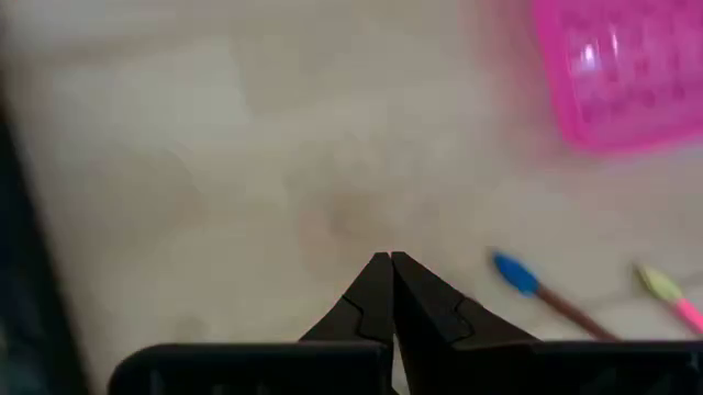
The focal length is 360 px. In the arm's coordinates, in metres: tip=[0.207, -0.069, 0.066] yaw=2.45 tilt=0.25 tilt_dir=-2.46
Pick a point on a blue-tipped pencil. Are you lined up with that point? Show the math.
Blue-tipped pencil: pixel (538, 290)
Spot straight below the gripper: (366, 219)
Offset right in the image ≈ 0.099 m
Offset up in the image ≈ -0.041 m
Image right, in the arm's axes = (cos(yaw), sin(yaw)) = (cos(2.45), sin(2.45)) = (-0.770, 0.638)
Image up, in the arm's axes = (-sin(yaw), cos(yaw)) = (-0.638, -0.770)
Move = offset right × image right + offset up × image up = 0.099 × (-0.770, 0.638) + (-0.041) × (-0.638, -0.770) = (-0.050, 0.095) m
Goal = tip + move = (0.207, -0.069) + (-0.050, 0.095) = (0.157, 0.026) m
Distance to move = √((-0.050)² + 0.095²) = 0.107 m
Lined up (within 0.02 m)? 0.107 ≥ 0.02, so no
